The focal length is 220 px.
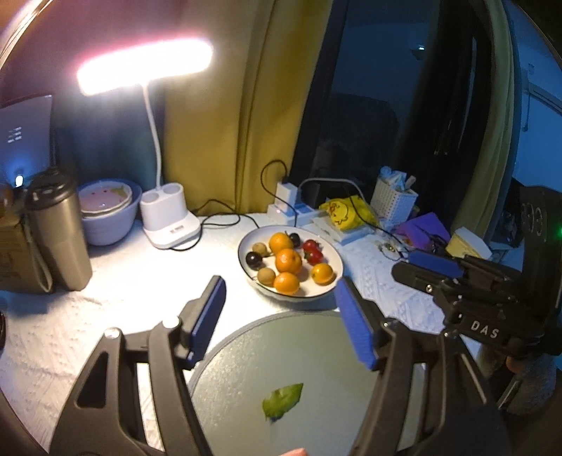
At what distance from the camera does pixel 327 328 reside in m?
0.269

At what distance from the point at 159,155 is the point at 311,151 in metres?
0.366

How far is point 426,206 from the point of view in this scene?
995mm

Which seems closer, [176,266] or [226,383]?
[226,383]

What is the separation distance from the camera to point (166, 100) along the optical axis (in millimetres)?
283

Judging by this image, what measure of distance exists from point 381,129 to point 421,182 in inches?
20.47

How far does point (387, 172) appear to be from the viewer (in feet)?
1.694

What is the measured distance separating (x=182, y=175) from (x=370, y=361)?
41.9 cm

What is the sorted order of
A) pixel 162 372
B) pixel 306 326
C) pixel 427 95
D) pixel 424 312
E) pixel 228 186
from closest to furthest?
1. pixel 162 372
2. pixel 306 326
3. pixel 424 312
4. pixel 228 186
5. pixel 427 95

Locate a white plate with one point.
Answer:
[335, 276]

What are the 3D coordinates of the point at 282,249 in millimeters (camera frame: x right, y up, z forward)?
(5, -36, 338)

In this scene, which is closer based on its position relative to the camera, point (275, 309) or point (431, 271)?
point (431, 271)

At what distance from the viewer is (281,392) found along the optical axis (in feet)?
0.596

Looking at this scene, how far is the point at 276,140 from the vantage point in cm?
40.3

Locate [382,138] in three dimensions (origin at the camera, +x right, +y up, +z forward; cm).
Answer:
(36.7, 31.6, 65.8)

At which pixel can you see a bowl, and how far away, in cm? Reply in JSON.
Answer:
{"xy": [106, 218], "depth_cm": 24.9}

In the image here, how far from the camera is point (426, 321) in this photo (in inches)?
11.37

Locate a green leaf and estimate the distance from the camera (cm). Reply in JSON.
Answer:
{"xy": [282, 400], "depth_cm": 17.3}

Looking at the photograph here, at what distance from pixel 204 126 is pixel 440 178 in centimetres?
112.0

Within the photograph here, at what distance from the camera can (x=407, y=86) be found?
0.566 metres

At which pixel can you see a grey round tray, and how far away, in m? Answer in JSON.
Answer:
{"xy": [316, 354], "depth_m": 0.231}

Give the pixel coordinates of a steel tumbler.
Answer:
(59, 228)
